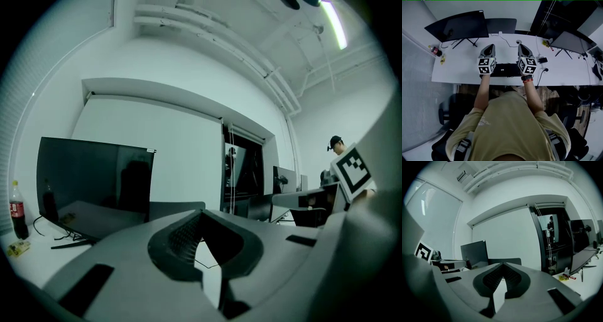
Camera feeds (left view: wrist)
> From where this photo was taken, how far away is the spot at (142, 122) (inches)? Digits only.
24.1
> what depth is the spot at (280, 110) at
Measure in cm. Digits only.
171.7
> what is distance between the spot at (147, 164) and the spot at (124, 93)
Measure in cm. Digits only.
80.0
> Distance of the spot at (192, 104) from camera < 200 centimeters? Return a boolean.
True
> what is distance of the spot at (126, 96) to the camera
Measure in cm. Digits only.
57.9
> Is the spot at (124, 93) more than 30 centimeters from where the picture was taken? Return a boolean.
True
